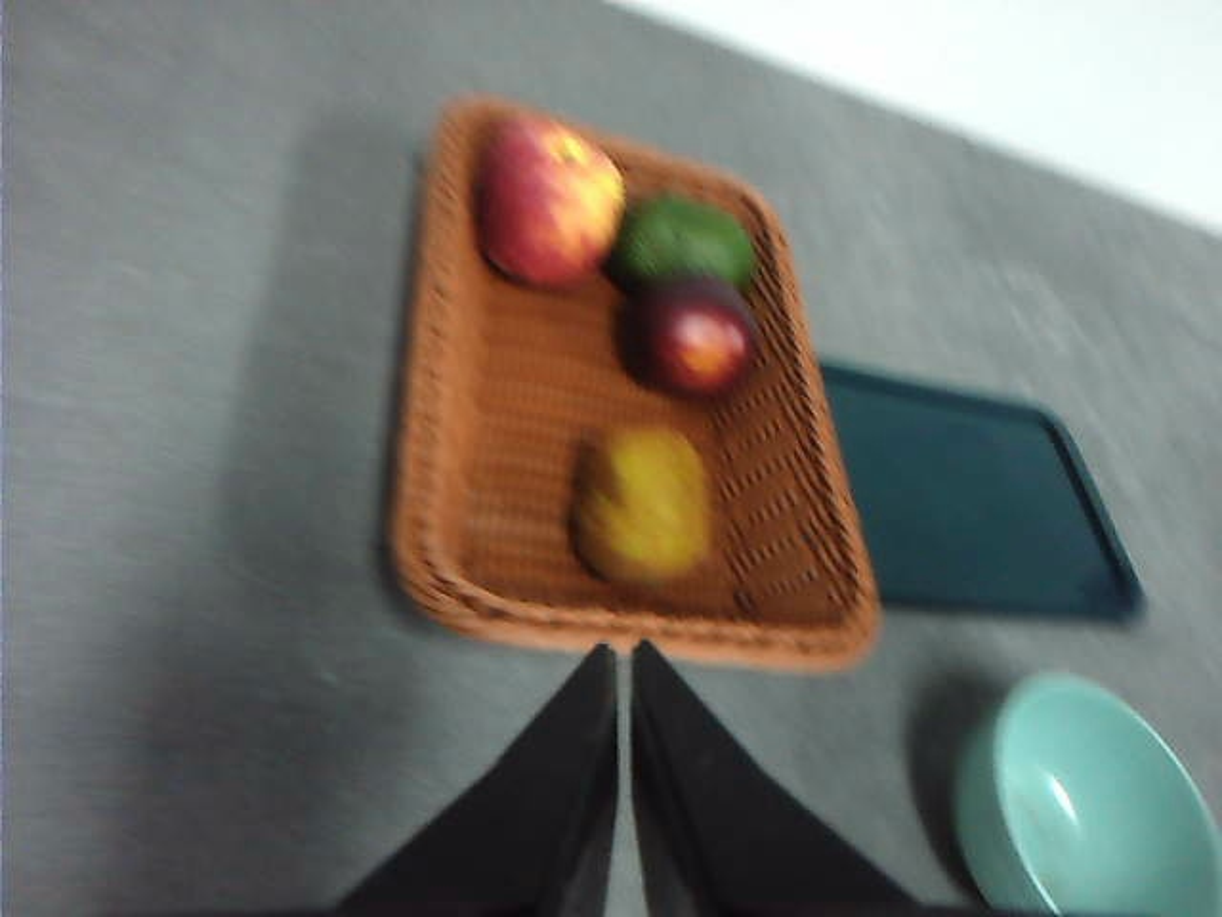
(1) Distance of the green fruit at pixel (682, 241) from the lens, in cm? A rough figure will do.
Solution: It's roughly 44 centimetres from the lens.
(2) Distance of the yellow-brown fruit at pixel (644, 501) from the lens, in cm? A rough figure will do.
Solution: It's roughly 34 centimetres from the lens.
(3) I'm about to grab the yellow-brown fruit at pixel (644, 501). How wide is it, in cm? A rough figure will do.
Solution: Roughly 6 centimetres.
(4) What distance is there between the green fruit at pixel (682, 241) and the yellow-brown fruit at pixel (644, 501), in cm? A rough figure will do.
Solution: 16 centimetres
